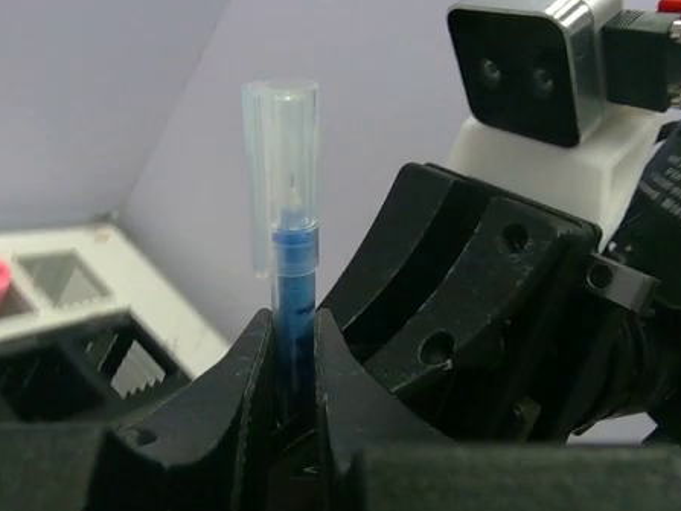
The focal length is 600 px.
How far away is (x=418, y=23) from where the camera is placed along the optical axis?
78.4 centimetres

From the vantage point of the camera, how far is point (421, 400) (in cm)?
14.5

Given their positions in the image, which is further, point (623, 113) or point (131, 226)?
point (131, 226)

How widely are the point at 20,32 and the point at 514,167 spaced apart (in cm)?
68.1

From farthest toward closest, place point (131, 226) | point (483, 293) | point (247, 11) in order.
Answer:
1. point (131, 226)
2. point (247, 11)
3. point (483, 293)

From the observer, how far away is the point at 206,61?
36.96 inches

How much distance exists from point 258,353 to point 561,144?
0.10 meters

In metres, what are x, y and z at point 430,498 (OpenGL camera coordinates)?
(0.005, -0.014, -0.034)

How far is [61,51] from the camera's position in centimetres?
72.4

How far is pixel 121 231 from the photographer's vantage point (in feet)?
3.40

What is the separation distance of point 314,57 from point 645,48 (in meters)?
0.76

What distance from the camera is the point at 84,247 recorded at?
0.88 m

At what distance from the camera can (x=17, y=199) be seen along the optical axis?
827 mm

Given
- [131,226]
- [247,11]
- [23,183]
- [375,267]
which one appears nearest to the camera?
[375,267]

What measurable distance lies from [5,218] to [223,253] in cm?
31.8

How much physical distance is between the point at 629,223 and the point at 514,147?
62mm

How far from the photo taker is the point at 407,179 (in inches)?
6.88

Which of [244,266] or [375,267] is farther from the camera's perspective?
[244,266]

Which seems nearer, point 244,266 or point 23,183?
point 23,183

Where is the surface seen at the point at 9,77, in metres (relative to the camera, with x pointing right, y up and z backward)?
(-0.394, 0.212, -0.691)

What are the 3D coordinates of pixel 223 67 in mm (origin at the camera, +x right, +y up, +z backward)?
(-184, 293, -925)

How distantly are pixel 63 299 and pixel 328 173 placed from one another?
0.39 meters

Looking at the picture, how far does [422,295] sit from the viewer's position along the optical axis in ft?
0.55
